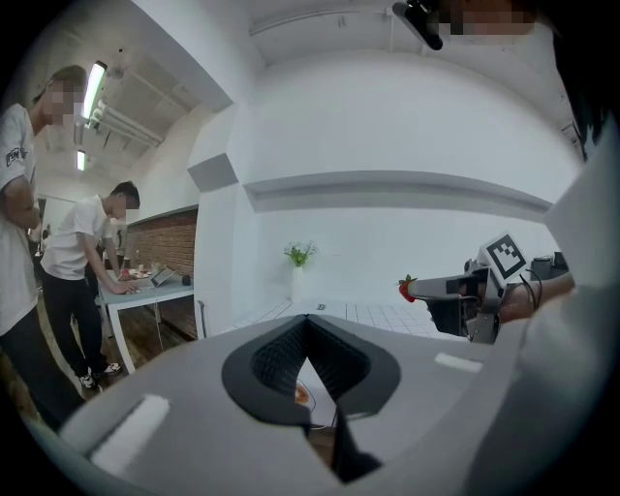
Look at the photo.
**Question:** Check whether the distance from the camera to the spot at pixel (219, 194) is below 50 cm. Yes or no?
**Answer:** no

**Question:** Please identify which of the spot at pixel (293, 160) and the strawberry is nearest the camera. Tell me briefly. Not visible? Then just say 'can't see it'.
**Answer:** The strawberry, it seems.

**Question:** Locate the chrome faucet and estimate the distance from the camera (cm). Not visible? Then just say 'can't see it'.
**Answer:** can't see it

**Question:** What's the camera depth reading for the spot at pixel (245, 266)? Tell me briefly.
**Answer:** 91.8 cm, roughly.

